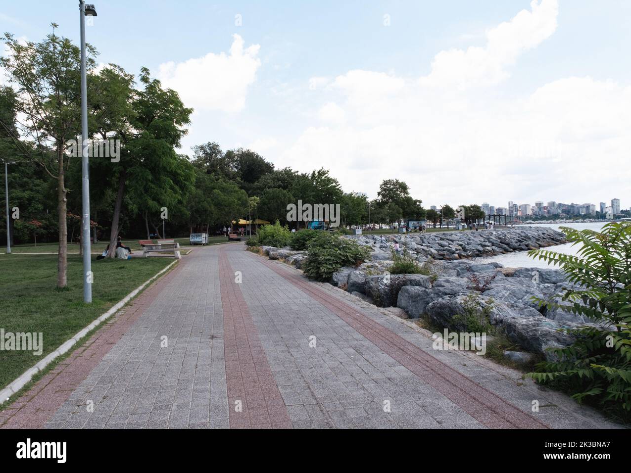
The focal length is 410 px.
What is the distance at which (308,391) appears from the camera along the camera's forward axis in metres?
4.28

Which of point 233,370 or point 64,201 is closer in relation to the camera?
point 233,370

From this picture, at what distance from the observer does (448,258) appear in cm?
3613

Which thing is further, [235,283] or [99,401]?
[235,283]

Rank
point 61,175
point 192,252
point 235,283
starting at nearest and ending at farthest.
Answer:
point 61,175, point 235,283, point 192,252

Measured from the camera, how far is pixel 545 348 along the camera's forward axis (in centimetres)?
454

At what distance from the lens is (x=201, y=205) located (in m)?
47.7

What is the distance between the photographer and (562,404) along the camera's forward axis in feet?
12.7

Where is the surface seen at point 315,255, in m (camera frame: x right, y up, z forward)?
(0.00, -0.65, 14.14)

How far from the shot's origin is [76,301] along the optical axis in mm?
9111

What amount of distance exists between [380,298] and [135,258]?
664 inches

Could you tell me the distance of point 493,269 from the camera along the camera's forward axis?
16.9m

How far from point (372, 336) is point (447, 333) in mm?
1194

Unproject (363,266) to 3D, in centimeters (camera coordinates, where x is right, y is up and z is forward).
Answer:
(150, -94, 1297)

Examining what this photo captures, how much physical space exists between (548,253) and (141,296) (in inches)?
369

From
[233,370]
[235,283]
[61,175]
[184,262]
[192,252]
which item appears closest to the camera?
[233,370]

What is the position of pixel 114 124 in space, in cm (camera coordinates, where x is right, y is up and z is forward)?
(-625, 346, 1279)

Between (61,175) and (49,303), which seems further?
(61,175)

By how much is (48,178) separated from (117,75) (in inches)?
925

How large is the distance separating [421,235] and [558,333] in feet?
159

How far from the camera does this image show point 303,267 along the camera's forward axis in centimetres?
1487

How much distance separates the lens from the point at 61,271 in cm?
1086

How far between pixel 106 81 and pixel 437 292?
10.3 m
